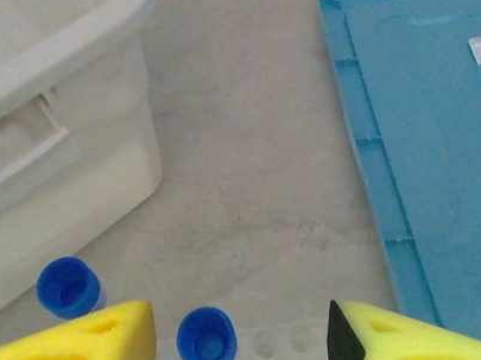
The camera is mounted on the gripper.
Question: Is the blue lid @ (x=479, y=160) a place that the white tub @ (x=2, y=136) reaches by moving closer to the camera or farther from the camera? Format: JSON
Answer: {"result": "farther"}

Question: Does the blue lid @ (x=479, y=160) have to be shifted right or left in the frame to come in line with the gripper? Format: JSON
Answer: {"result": "left"}

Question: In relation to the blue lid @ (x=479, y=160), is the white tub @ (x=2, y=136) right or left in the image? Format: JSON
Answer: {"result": "left"}

